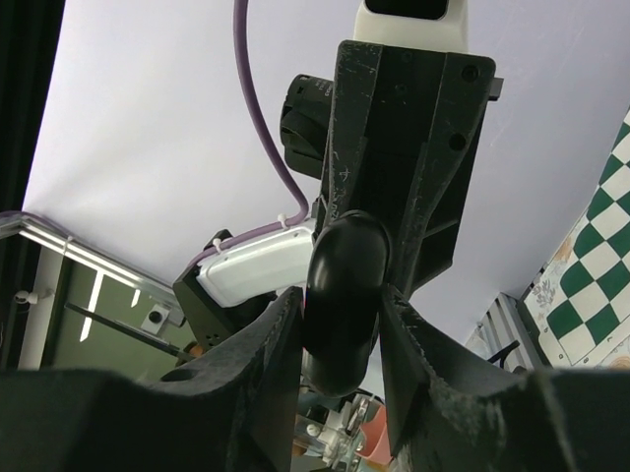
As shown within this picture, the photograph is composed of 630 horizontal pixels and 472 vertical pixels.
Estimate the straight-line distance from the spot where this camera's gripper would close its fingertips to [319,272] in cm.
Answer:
2.5

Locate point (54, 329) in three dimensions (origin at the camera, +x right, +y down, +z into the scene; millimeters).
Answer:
(-1817, 659, 3080)

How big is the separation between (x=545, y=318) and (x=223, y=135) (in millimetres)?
593

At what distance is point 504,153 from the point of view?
0.667 metres

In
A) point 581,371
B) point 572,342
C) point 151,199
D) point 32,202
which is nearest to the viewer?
point 581,371

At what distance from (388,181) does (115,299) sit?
327.6 centimetres

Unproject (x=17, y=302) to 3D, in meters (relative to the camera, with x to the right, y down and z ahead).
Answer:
(-1.894, 0.425, 2.820)

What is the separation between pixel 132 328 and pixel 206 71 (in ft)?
1.553

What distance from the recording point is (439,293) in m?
0.770

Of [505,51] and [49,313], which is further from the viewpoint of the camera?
[49,313]

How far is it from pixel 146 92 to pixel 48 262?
254.6cm

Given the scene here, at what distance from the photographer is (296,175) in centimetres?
74.2

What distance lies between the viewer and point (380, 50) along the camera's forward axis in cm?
19.4

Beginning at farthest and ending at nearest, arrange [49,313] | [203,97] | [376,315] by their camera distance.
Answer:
[49,313]
[203,97]
[376,315]

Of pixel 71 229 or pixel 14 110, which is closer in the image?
pixel 71 229

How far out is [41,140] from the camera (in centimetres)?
85.4

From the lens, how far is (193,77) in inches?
29.25

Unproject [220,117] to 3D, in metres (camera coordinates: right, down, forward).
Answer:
(-0.162, -0.207, 0.756)

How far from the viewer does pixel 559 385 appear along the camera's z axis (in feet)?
0.103

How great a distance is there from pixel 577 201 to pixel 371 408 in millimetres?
671

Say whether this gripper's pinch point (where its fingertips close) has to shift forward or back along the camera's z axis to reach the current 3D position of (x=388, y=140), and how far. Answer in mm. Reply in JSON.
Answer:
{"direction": "forward", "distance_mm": 62}

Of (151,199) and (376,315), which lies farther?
(151,199)

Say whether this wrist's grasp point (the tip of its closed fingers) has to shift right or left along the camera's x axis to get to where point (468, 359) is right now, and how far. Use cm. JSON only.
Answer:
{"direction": "right", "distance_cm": 2.0}

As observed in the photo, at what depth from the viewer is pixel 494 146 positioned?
2.187 ft

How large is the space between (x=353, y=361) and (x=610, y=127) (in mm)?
686

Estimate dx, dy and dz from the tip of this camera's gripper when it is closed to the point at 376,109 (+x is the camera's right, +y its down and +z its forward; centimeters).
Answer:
(2.1, -8.2, 6.0)

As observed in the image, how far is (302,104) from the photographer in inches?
11.71
